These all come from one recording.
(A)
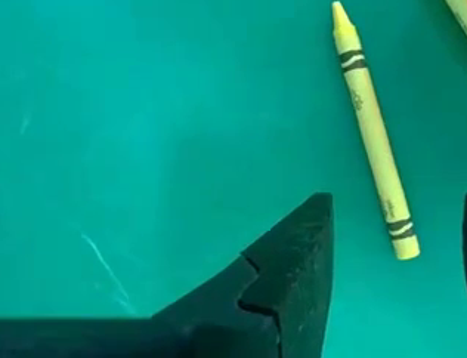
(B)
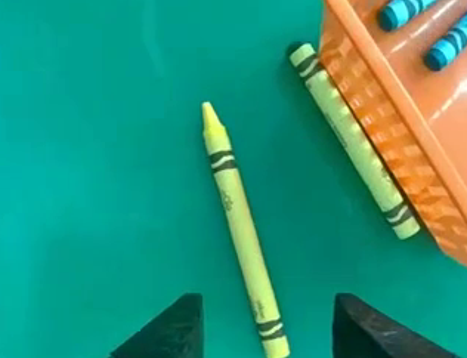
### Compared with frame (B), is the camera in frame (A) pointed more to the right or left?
Left

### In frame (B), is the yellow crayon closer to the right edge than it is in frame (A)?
No

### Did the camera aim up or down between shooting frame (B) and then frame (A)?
Down

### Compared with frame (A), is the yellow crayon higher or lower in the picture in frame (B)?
Lower

